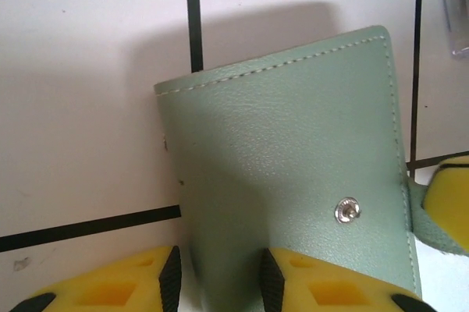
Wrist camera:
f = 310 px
Along the tool axis, the pale green card holder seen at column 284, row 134 sits beyond the tool tip by 0.011 metres.
To be in line with the pale green card holder, the fingertips should slide 0.017 metres right.
The up/down move of the end effector in its own frame that lines it up with the pale green card holder is 0.037 metres up.
